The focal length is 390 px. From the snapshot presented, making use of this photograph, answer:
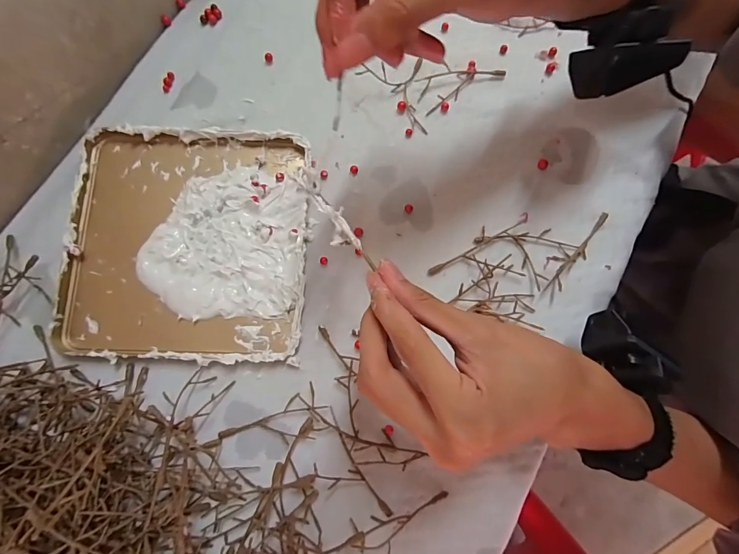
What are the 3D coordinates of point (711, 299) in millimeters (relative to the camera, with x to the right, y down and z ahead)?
(265, 17, 304)

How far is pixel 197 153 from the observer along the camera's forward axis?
1.116 ft

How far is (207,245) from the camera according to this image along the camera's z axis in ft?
1.06

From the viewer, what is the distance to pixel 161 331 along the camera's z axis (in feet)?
1.01

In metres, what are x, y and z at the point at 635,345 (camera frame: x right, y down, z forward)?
(0.165, 0.042, 0.244)

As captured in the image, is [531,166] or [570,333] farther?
[531,166]

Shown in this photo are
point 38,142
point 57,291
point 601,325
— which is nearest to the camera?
point 601,325

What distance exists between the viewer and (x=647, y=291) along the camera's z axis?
42.3 cm

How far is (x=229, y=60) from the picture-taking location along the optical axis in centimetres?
36.3

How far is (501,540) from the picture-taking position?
0.906ft

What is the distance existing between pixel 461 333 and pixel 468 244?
0.481 feet

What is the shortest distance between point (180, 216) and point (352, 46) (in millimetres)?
219

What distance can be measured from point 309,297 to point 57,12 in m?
0.29

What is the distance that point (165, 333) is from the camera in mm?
309

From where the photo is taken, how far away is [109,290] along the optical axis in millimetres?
315

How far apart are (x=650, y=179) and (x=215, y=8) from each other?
0.44 meters

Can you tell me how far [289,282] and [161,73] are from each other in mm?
248

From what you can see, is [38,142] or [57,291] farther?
[38,142]

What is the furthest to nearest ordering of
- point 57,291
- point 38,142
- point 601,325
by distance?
point 38,142 → point 57,291 → point 601,325

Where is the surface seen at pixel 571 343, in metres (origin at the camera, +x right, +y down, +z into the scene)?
(0.158, 0.052, 0.307)

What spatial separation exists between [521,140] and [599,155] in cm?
6.9

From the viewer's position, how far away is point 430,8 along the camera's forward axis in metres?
0.17

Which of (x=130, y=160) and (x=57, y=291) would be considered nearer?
(x=57, y=291)
